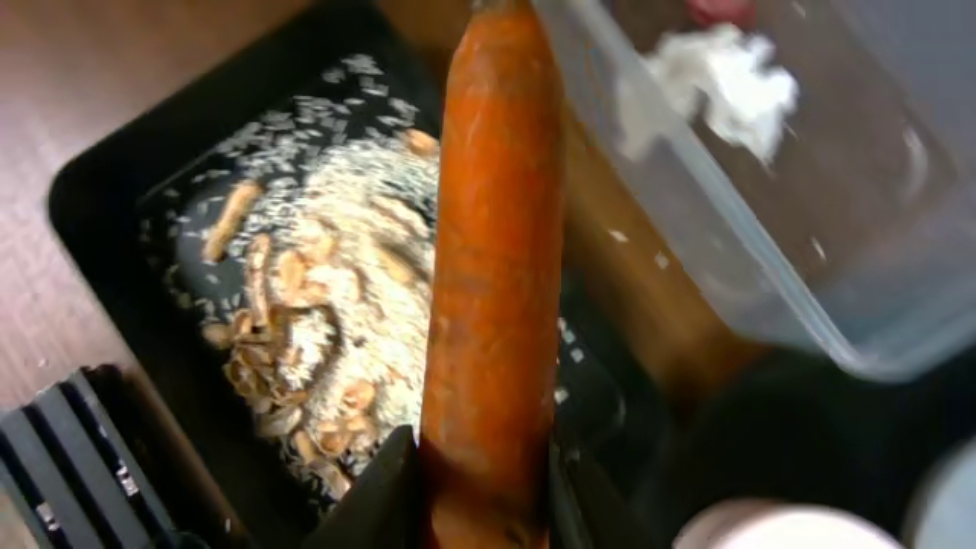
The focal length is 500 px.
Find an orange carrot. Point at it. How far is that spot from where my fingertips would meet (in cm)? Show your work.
Where the fingertips would meet: at (484, 450), depth ≈ 9.5 cm
Orange carrot: at (496, 229), depth ≈ 8.1 cm
Ahead = object depth - fingertip depth = 8.1 - 9.5 = -1.4 cm
Right of the fingertips ≈ 0.2 cm
Down from the fingertips ≈ -4.1 cm
Distance = √(ahead² + right² + down²) = √((-1.4)² + 0.2² + (-4.1)²) = 4.3 cm
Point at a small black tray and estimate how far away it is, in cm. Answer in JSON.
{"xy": [105, 214], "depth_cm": 26.1}
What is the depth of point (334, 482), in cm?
25.2
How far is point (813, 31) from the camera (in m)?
0.283
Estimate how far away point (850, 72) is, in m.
0.281
